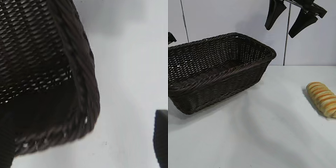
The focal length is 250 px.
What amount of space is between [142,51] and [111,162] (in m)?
0.141

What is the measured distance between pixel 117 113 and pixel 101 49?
0.082 metres

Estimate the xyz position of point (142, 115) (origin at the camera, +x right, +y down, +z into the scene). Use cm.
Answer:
(6.9, 3.7, 30.8)

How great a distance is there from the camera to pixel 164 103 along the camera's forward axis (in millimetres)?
300

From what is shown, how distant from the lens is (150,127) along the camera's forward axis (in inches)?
12.05

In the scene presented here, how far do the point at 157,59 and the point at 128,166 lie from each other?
0.438 ft

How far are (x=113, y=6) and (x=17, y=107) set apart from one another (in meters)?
0.170

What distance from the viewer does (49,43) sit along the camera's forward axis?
12.50 inches

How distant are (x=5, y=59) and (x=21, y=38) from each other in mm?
40

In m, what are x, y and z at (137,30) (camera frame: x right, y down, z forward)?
(0.064, -0.064, 0.303)

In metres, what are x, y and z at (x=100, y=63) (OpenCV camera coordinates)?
(0.021, -0.026, 0.317)

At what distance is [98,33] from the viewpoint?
316 millimetres

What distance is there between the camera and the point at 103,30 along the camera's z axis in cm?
31.4

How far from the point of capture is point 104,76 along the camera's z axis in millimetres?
317

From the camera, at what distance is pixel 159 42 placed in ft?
0.973

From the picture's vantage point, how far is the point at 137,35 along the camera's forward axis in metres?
0.303

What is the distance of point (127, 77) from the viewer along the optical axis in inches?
12.18

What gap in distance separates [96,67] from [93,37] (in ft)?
0.125
